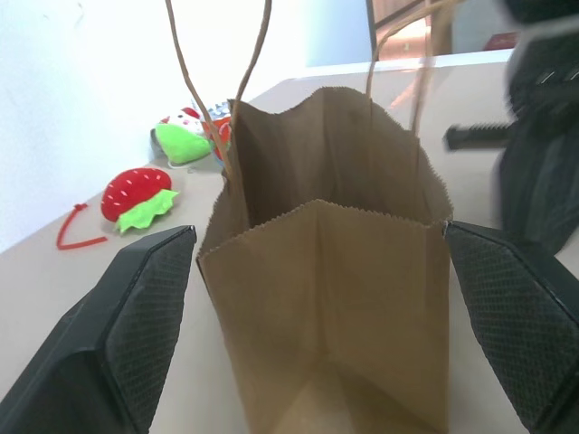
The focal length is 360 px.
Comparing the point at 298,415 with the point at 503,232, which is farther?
the point at 298,415

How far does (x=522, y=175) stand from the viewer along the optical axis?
130 millimetres

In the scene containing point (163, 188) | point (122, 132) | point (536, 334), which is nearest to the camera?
point (536, 334)

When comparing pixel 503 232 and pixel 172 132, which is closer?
pixel 503 232

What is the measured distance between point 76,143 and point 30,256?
18.8 centimetres

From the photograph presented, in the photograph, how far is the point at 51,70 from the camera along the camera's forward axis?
525 millimetres

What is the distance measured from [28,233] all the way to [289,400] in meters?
0.51

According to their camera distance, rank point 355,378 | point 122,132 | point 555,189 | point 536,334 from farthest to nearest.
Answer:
point 122,132, point 355,378, point 555,189, point 536,334

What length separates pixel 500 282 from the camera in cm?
7.5

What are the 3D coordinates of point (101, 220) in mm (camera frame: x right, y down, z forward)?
(-267, 1, 511)

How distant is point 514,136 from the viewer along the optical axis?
143 mm

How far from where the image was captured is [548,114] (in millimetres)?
135

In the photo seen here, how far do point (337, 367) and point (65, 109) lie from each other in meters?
0.56

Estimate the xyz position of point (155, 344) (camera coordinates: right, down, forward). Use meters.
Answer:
(-0.026, 0.025, 0.070)

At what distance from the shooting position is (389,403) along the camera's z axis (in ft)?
0.62

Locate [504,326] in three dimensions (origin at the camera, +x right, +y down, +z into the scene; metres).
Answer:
(0.044, 0.022, 0.074)

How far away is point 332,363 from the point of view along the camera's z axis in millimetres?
201

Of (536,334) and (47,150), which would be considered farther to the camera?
(47,150)

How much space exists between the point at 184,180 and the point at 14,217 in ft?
0.79

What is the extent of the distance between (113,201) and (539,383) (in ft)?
1.57

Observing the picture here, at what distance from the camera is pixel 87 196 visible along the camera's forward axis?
0.58m

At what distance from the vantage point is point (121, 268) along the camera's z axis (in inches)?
2.78

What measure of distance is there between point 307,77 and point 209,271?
0.84 metres
